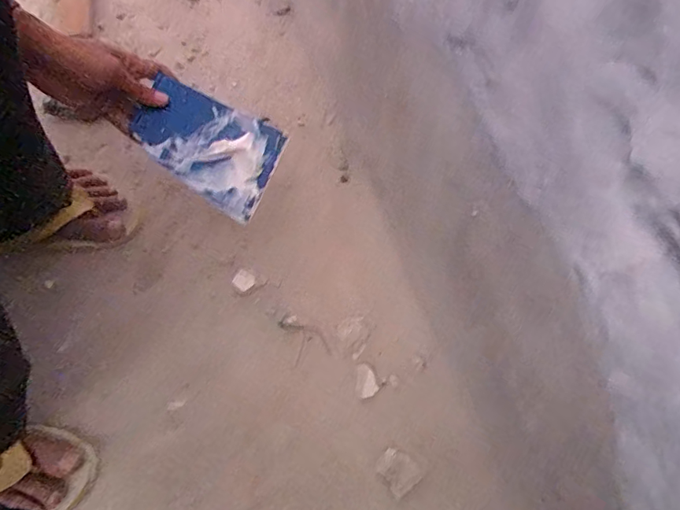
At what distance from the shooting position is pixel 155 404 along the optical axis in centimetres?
50.5

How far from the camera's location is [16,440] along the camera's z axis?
1.479ft

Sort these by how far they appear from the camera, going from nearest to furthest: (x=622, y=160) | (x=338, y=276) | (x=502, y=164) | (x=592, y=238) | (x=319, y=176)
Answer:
1. (x=622, y=160)
2. (x=592, y=238)
3. (x=502, y=164)
4. (x=338, y=276)
5. (x=319, y=176)

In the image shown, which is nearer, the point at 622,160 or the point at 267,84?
the point at 622,160

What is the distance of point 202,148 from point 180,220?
0.438ft

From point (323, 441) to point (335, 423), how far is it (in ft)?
0.073

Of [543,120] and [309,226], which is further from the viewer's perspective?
[309,226]

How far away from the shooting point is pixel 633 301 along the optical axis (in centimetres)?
25.2

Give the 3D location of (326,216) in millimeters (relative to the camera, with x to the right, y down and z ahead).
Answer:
(-17, -49, 600)

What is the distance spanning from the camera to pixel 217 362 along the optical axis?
531 millimetres

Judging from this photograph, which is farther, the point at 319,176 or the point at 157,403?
the point at 319,176

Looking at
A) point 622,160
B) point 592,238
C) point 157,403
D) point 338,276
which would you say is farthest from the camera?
point 338,276

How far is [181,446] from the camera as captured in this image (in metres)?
0.491

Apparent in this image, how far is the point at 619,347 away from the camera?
0.891 feet

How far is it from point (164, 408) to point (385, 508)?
0.821ft

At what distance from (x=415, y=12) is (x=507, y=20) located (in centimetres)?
11.7

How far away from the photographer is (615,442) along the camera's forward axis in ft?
0.974

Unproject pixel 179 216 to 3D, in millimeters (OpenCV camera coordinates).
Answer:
(-198, -48, 591)

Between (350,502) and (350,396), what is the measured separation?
10.3 centimetres

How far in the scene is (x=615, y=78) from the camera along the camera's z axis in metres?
0.225

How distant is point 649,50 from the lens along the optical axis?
8.08 inches

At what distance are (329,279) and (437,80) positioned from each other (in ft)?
0.866

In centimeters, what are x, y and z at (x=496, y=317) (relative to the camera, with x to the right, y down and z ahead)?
(13.2, 5.3, 40.2)
